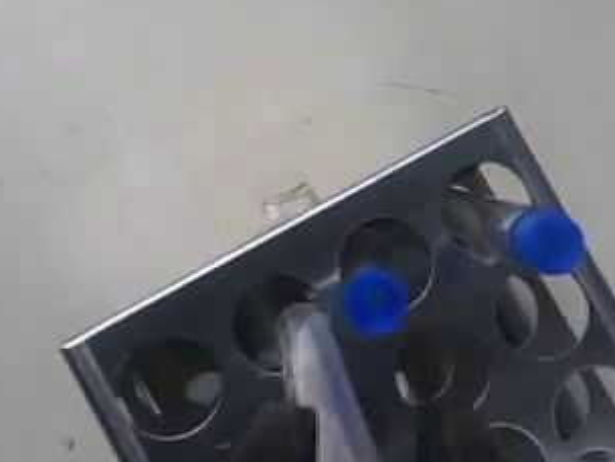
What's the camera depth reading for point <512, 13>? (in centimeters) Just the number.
31.6
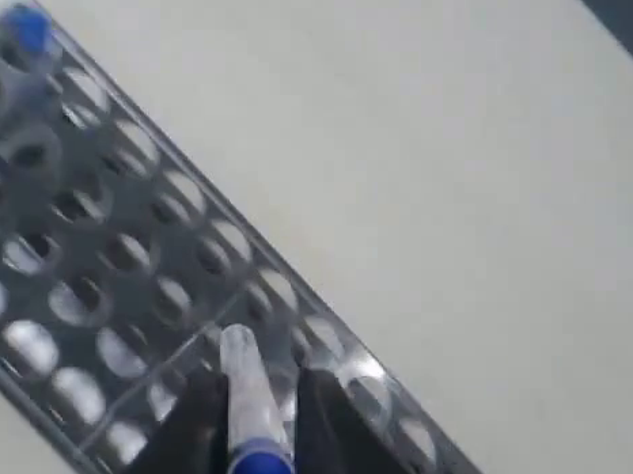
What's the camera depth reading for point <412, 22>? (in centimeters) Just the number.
42.0
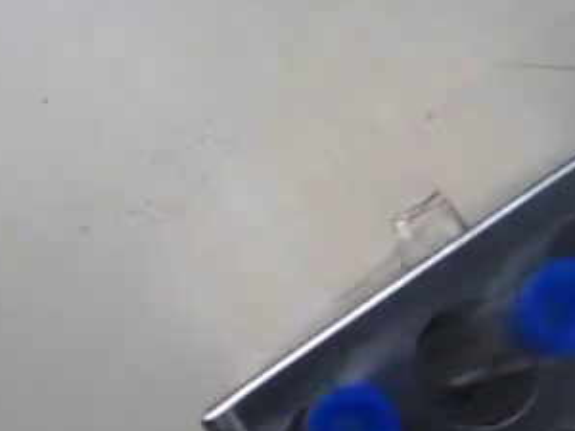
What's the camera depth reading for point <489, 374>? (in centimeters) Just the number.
14.8
